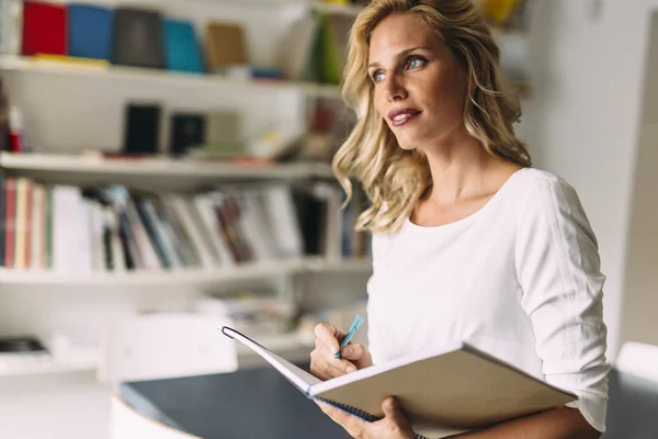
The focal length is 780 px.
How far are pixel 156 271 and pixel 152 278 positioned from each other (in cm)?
4

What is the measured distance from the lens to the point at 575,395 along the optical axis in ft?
3.45

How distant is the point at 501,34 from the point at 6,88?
2.29m

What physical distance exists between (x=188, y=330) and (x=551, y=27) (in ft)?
8.22

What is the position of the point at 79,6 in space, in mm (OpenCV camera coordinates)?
(-970, -829, 3041)

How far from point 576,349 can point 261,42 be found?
107 inches

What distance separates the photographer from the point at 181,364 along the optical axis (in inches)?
103

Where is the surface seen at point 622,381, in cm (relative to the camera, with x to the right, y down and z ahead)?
(80, 44, 214)

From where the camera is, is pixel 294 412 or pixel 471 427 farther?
pixel 294 412

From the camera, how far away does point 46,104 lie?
10.3 feet

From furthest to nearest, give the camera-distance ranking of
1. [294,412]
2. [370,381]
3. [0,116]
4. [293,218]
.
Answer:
[293,218] > [0,116] > [294,412] > [370,381]

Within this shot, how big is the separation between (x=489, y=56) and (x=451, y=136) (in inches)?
6.9

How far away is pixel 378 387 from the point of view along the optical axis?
108 cm

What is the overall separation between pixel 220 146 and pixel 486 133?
6.81 feet

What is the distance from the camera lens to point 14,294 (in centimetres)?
314

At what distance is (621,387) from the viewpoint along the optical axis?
6.76 feet

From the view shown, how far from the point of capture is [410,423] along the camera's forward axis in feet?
3.95

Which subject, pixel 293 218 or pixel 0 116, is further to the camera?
pixel 293 218

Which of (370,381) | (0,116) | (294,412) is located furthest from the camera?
(0,116)

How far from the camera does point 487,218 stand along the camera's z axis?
1.33m

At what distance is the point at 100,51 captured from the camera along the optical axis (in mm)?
3080

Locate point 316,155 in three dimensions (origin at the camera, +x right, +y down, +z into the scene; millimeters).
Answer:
(-56, -286, 3480)
